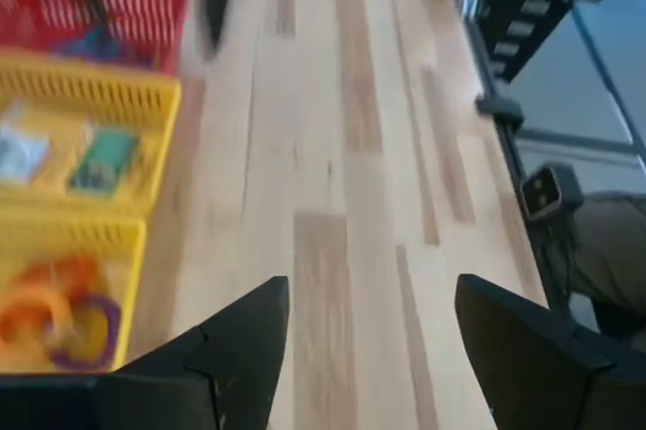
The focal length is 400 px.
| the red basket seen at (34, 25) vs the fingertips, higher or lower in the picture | higher |
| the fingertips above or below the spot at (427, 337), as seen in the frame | above |
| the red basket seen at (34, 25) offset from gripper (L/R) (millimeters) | left: 296 |
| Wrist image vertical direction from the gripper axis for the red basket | up |
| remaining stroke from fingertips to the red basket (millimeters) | 306 |
